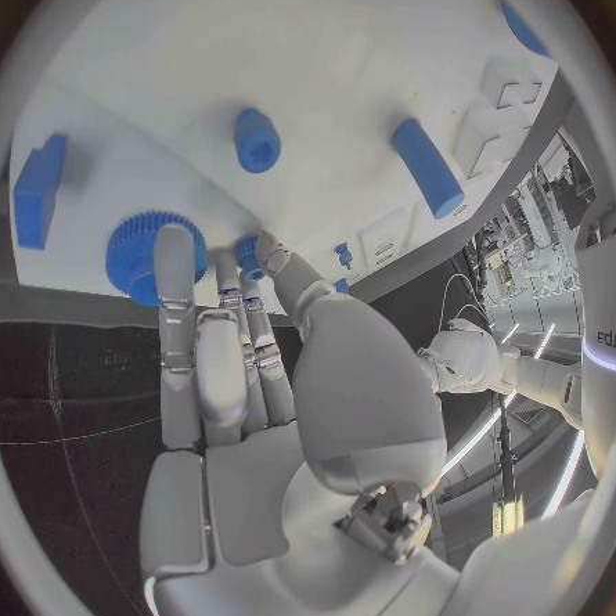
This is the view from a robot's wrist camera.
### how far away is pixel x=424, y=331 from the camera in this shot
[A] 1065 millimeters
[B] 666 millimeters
[B] 666 millimeters

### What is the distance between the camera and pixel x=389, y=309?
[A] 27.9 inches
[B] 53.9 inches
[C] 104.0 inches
[A] 27.9 inches

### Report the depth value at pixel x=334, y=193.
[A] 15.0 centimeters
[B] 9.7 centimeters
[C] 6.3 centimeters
[B] 9.7 centimeters

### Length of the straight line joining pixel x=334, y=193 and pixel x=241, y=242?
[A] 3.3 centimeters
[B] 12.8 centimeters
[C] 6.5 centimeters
[C] 6.5 centimeters

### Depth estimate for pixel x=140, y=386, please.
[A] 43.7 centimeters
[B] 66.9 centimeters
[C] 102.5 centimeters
[A] 43.7 centimeters

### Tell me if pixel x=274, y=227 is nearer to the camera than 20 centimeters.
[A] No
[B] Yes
[B] Yes

